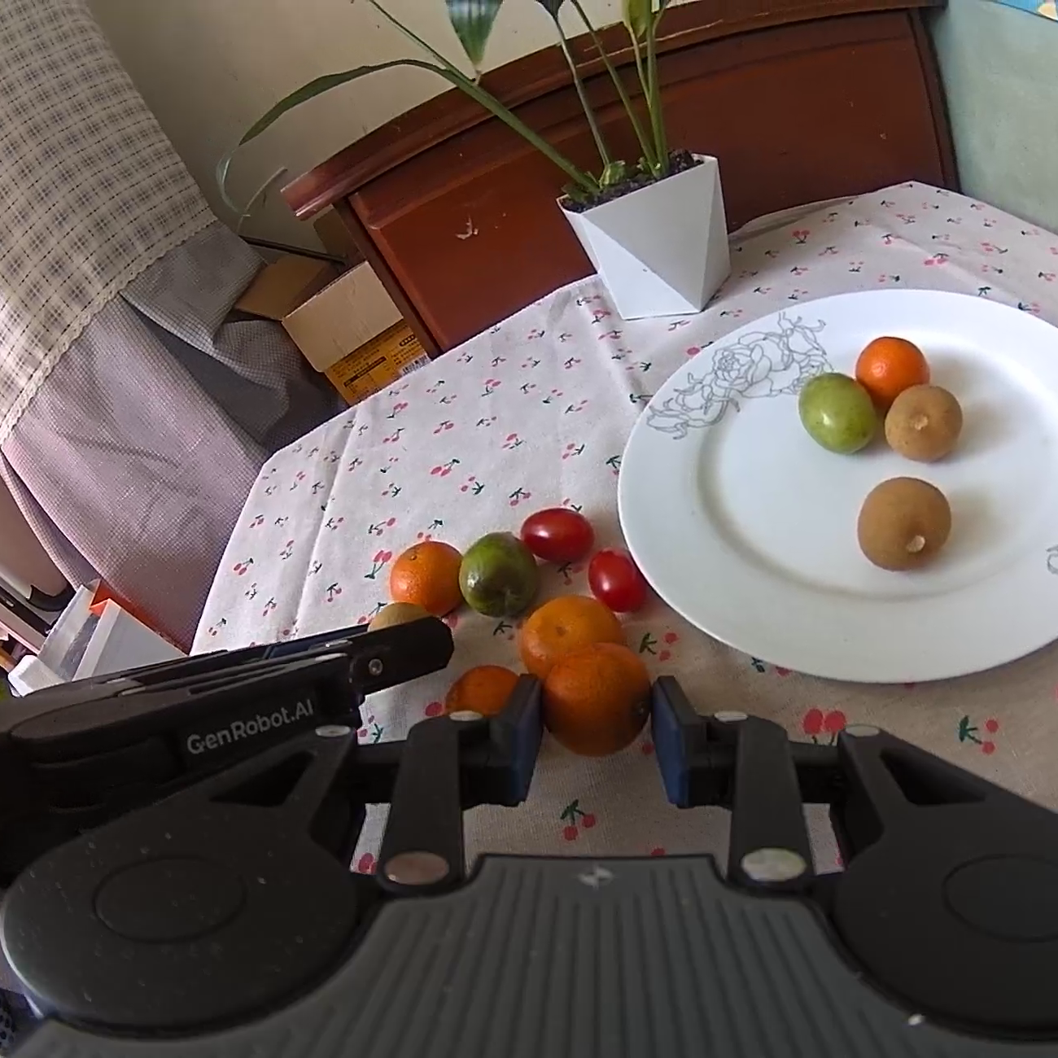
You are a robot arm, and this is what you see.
If the cherry tomato at <559, 534> and the orange at <595, 692> were slid sideways until both sat on one line of sight from the camera, which would be hidden behind the other, the orange at <595, 692> or the cherry tomato at <559, 534>?
A) the cherry tomato
B) the orange
A) the cherry tomato
Were the cherry-print cloth at <310, 548> exchanged with an item placed at the very middle of the picture, in which direction, right or left, would the item be carried?
A) right
B) left
B) left
